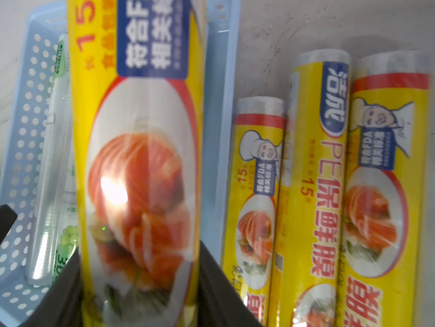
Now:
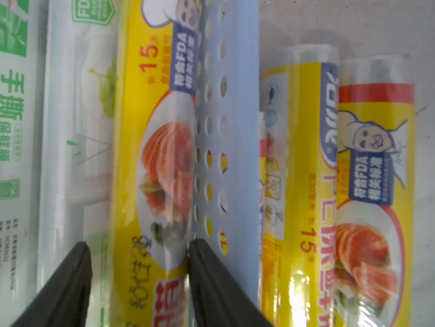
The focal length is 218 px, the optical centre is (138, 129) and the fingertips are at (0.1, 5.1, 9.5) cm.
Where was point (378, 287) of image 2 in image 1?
[377, 236]
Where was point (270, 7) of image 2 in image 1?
[309, 25]
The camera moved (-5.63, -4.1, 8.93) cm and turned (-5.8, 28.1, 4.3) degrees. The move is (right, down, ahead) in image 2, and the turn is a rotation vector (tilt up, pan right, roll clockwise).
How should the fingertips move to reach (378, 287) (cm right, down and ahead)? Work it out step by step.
Same point in image 1: (377, 236)
Lens distortion: small
Corrected for the turn = (377, 236) rotated by (5.8, -28.1, -4.3) degrees = (216, 175)
Disparity in x = 216 − 378 = -162 px
Pixels from centre = 216 − 138 = 78 px
Depth = (focal length × move right − pixels from centre × move ahead) ÷ disparity = (218 × (-5.63) − 78 × 8.93) ÷ (-162) = (-1227.34 − 696.54) ÷ (-162) = -1923.88 ÷ (-162) = 11.9 cm
Right of the camera ≈ 13.1 cm
Down from the camera ≈ 8.1 cm
Offset = (right, down, depth) − fingertips = (13.1, 8.1, 11.9) − (0.1, 5.1, 9.5) = (13.0, 3.0, 2.4) cm
If I closed now, would that point be between the fingertips? no
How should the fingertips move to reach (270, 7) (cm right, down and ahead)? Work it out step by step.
Same point in image 1: (309, 25)
Lens distortion: small
Corrected for the turn = (309, 25) rotated by (5.8, -28.1, -4.3) degrees = (174, 14)
Disparity in x = 174 − 270 = -96 px
Pixels from centre = 174 − 138 = 36 px
Depth = (focal length × move right − pixels from centre × move ahead) ÷ disparity = (218 × (-5.63) − 36 × 8.93) ÷ (-96) = (-1227.34 − 321.48) ÷ (-96) = -1548.82 ÷ (-96) = 16.1 cm
Right of the camera ≈ 9.8 cm
Down from the camera ≈ -8.4 cm
Offset = (right, down, depth) − fingertips = (9.8, -8.4, 16.1) − (0.1, 5.1, 9.5) = (9.7, -13.5, 6.6) cm
If I closed now, would that point be between the fingertips? no
